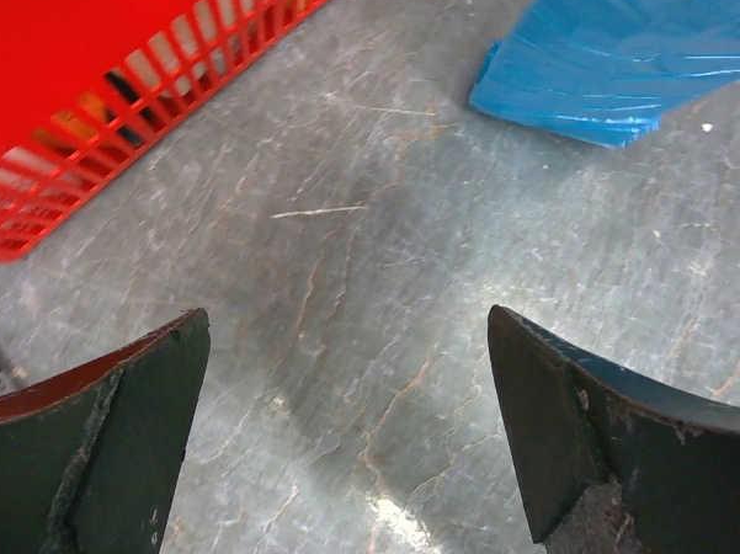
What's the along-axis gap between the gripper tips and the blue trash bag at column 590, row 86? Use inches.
7.0 inches more.
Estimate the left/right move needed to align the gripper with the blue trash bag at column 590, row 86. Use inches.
Estimate: 5.6 inches to the right.
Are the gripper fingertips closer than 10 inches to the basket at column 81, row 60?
Yes
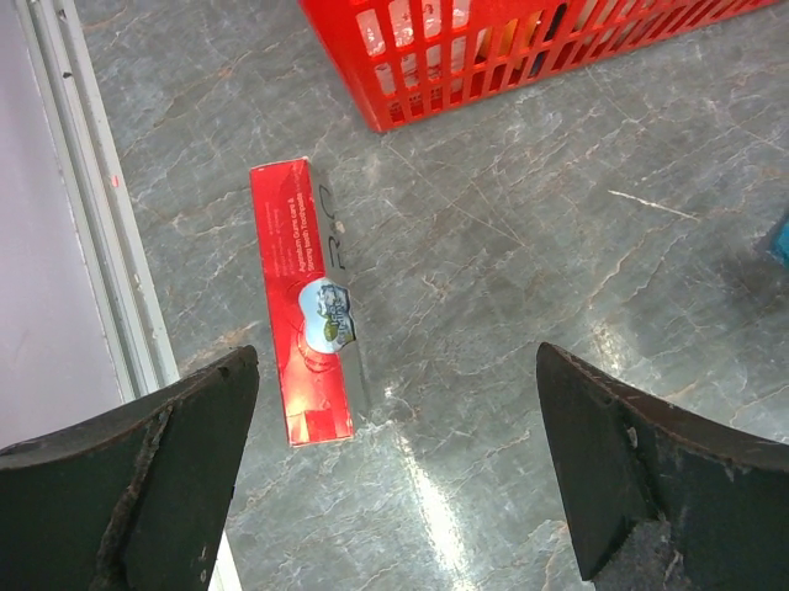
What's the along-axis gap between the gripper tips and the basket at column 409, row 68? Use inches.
7.9 inches more.
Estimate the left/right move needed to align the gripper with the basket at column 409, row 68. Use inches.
Estimate: 0.3 inches to the right.
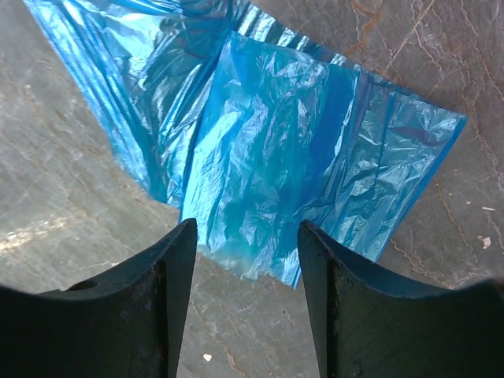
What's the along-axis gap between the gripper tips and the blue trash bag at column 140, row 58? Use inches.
2.2 inches more.
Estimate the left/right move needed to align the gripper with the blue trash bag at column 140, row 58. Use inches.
Estimate: 1.9 inches to the left.
